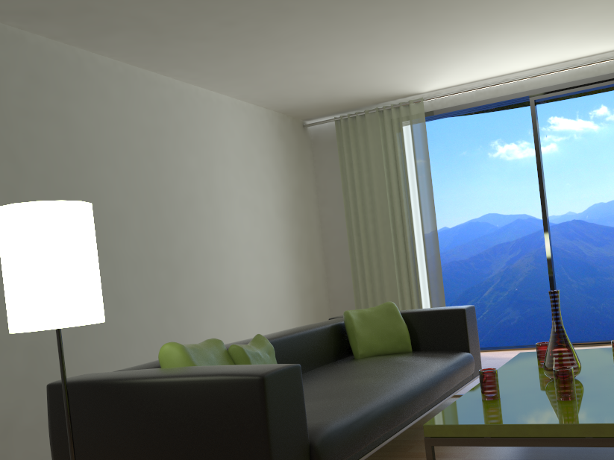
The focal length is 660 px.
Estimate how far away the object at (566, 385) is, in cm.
255.7
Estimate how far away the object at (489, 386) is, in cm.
271.6
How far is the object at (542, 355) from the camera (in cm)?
334.3
